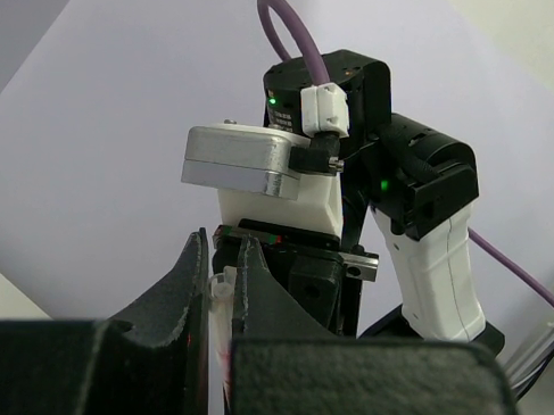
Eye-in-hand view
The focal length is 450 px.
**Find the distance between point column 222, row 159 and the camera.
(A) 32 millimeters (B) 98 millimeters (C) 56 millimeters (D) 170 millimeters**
D

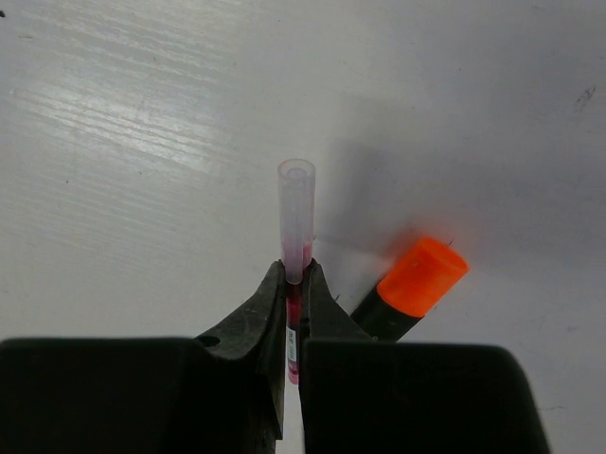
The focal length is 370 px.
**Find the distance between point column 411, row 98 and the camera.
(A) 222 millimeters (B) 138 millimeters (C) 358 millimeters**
B

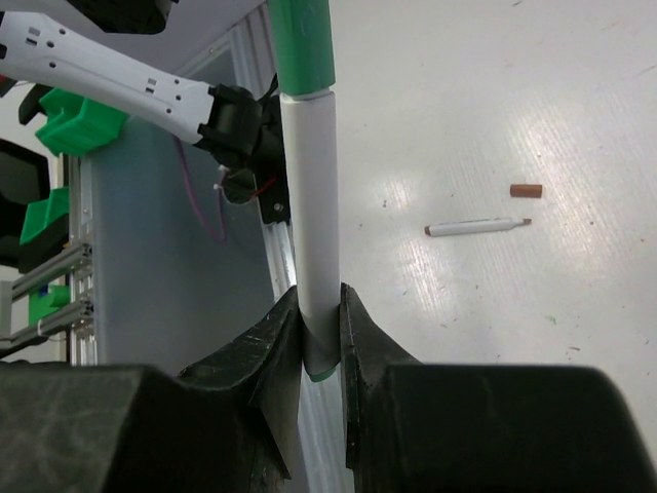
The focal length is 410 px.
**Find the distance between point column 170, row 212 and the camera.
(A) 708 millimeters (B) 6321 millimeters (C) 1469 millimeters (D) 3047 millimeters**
A

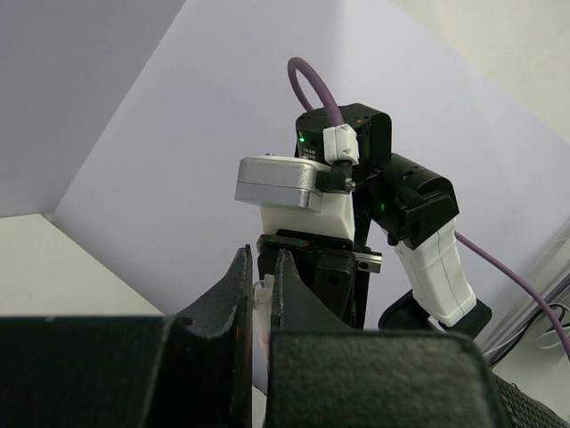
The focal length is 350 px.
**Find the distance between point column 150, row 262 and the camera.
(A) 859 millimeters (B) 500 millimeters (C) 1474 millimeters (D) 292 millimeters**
A

